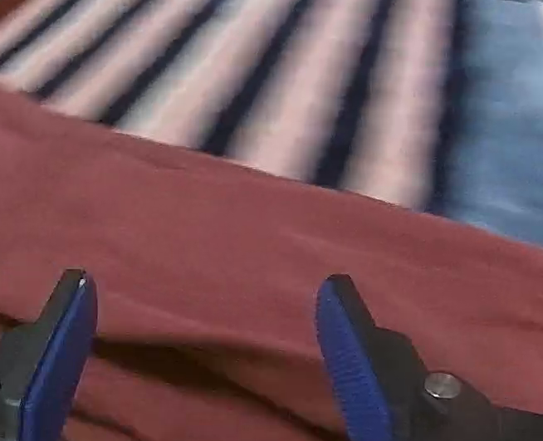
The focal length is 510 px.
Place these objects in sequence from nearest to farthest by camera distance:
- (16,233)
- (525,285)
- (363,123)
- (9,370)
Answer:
1. (9,370)
2. (525,285)
3. (16,233)
4. (363,123)

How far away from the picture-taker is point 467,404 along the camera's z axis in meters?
0.075

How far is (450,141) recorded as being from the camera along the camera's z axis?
288 mm

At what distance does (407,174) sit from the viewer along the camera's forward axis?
0.273 m

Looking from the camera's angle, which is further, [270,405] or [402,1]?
[402,1]

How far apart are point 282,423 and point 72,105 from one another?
24.9 centimetres

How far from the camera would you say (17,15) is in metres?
0.411

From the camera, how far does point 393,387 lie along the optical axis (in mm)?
83

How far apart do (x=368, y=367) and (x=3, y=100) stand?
29.8 centimetres

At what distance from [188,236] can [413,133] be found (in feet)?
0.495

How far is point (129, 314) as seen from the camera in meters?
0.195

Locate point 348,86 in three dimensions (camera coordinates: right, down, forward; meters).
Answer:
(0.051, -0.085, 0.323)

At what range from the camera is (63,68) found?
0.350 m

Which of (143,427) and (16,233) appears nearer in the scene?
(143,427)

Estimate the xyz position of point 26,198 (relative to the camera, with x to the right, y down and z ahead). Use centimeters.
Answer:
(-12.6, -0.9, 24.4)

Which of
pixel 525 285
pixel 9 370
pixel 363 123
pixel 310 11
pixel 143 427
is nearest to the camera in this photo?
pixel 9 370

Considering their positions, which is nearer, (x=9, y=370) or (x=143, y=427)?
(x=9, y=370)

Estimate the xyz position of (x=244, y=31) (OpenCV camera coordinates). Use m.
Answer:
(-0.019, -0.143, 0.371)

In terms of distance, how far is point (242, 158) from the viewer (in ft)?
0.928

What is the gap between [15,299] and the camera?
0.675 feet

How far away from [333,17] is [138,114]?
18.0 centimetres

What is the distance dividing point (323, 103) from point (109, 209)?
150 mm

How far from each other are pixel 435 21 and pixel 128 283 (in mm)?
317
